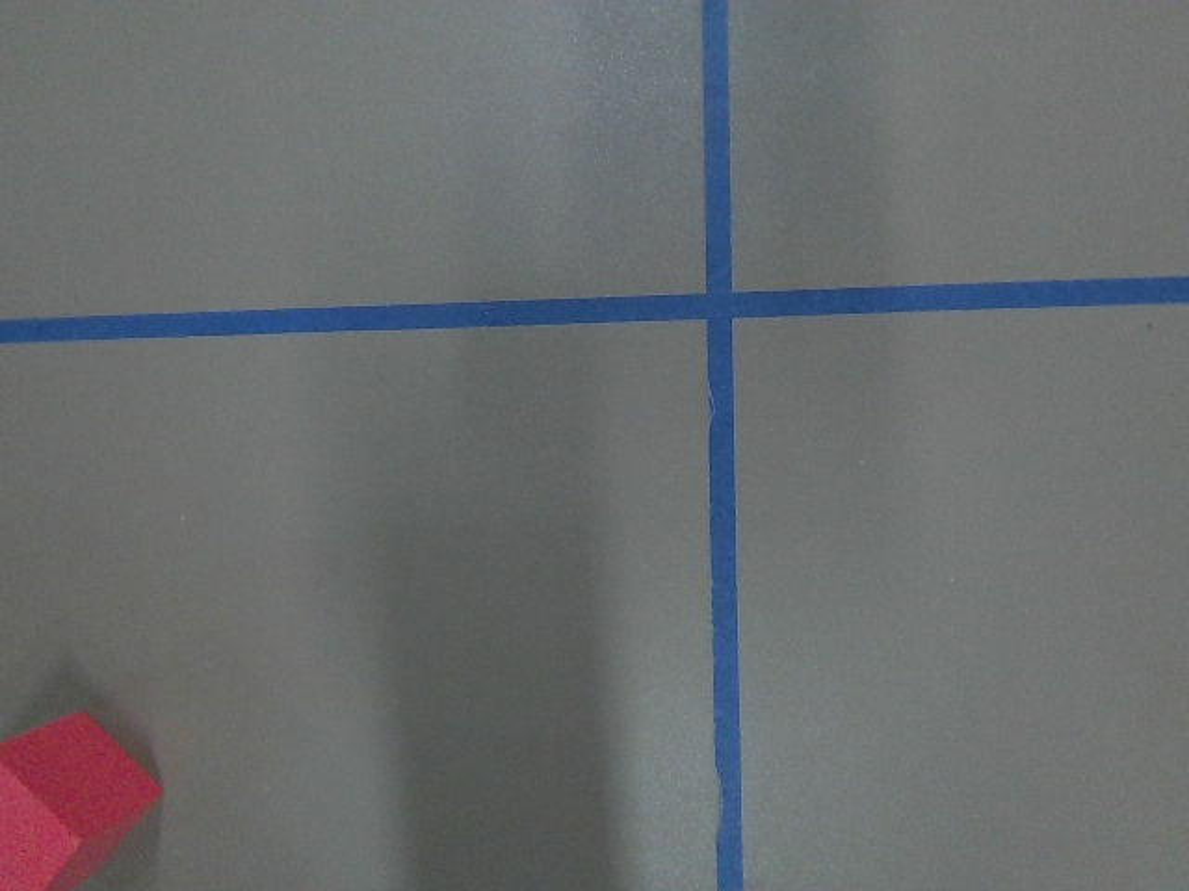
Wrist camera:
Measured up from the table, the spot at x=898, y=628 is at 0.00 m.
